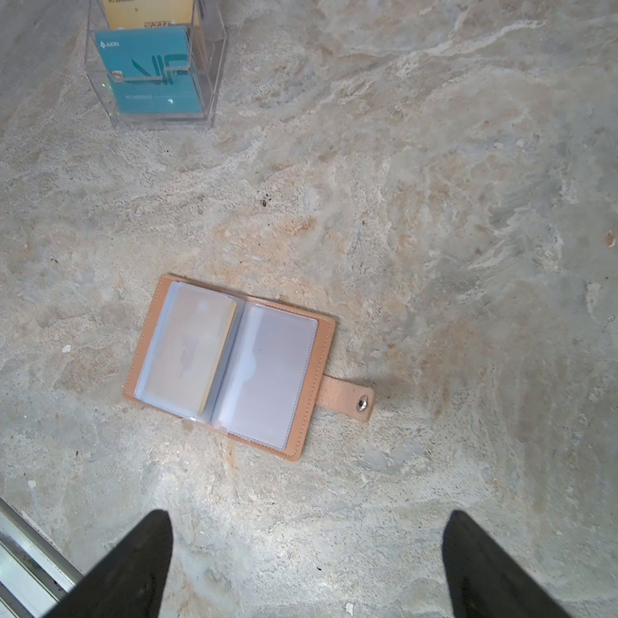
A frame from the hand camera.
Q: Hooking the blue credit card located at <148, 58> and towing it leftward across the picture would take it which way, toward the centre or away from the centre? Return JSON.
A: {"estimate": "away from the centre"}
Q: Would the blue credit card located at <148, 58> survive a crop that discards the right half of the image? Return JSON.
A: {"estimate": "yes"}
